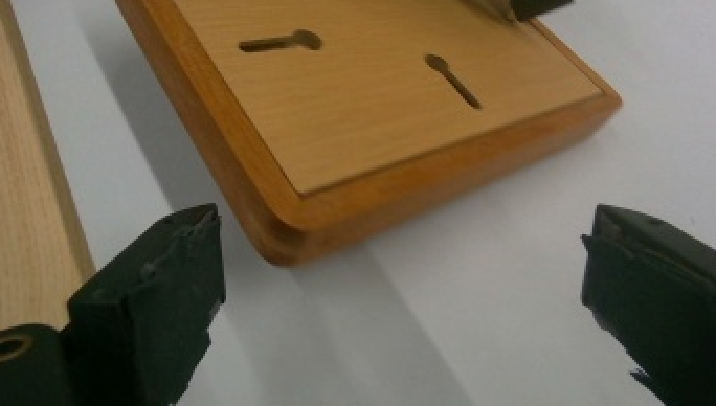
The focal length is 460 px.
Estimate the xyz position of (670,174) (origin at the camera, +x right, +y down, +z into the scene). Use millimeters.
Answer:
(146, -13, 209)

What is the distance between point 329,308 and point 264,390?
0.096ft

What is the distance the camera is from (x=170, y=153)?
0.150m

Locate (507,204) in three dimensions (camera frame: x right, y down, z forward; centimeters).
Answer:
(5.8, 0.0, 17.5)

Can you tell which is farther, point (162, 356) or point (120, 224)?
point (120, 224)

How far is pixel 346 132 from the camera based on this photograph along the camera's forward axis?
13.4 centimetres

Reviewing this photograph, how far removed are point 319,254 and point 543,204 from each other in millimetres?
100

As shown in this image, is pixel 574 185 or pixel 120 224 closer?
pixel 120 224

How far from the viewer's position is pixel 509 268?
0.159 metres

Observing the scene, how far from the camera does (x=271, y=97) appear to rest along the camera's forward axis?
0.131 m

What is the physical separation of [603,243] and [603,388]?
82 mm

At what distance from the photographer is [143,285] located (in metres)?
0.065

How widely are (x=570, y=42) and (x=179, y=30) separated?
0.684 ft

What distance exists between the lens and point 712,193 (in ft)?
0.686

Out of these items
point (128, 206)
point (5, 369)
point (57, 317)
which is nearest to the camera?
point (5, 369)

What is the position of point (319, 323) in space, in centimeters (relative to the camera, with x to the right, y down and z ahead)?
(-1.1, 3.5, 13.3)

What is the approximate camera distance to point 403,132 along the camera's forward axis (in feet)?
0.467

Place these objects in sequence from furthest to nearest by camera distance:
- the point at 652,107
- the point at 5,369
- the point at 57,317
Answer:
the point at 652,107 → the point at 57,317 → the point at 5,369

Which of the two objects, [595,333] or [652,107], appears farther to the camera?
[652,107]

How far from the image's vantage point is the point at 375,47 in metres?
0.162

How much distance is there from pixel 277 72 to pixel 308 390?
0.092 meters

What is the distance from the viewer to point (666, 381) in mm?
73

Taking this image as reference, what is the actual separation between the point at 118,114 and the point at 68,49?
1.36 inches
